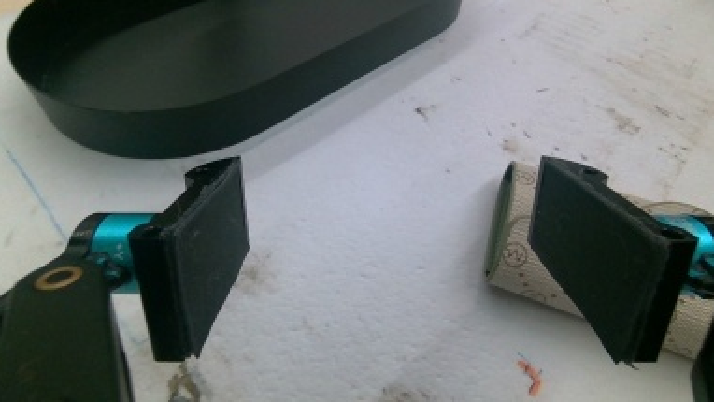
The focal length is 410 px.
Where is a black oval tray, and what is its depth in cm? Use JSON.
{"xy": [176, 51], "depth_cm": 24.8}
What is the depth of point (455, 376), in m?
0.14
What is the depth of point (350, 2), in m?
0.30
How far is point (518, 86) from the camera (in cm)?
25.0
